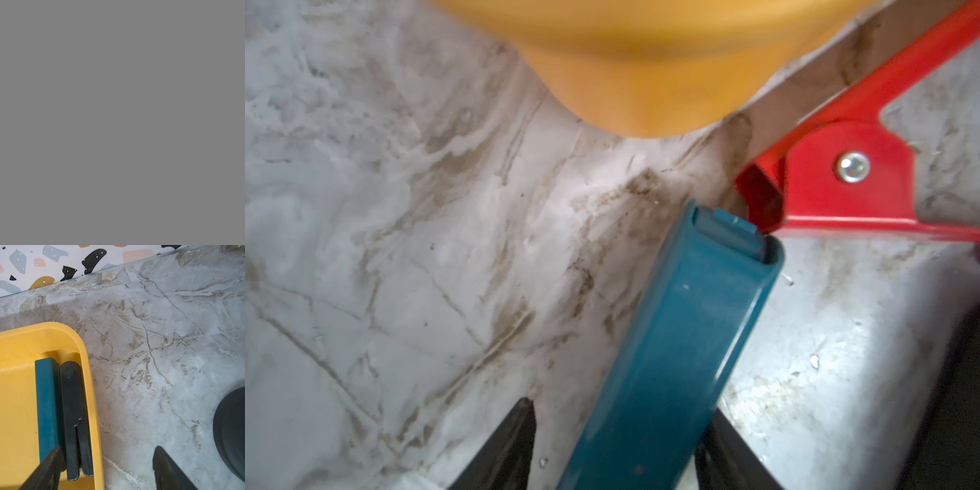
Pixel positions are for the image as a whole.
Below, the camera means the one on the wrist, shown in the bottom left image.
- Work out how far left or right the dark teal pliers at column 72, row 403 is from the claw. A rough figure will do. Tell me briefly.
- 2 in left, approximately.
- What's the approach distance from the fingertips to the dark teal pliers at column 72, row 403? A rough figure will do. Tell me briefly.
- Estimated 4 in.
